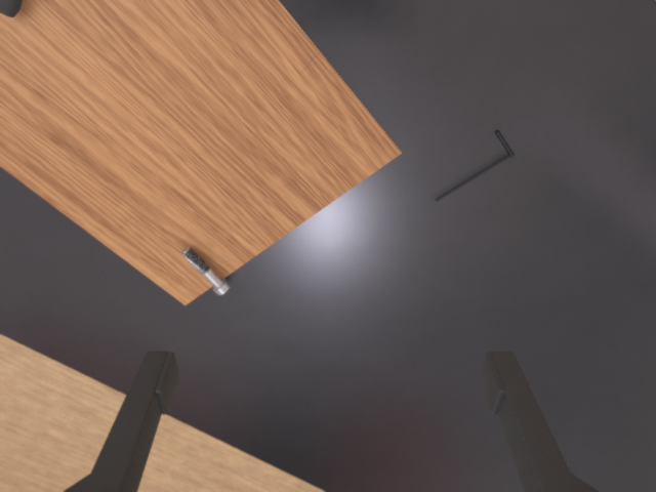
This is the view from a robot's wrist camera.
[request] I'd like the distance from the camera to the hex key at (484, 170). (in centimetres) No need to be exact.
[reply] 39cm
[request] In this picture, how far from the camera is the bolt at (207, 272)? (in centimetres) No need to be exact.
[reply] 45cm
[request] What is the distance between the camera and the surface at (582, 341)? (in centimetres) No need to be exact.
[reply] 50cm
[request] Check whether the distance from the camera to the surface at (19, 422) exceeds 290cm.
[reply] no
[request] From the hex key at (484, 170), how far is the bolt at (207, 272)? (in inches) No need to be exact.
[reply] 10in
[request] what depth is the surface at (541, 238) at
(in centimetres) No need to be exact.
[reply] 43cm
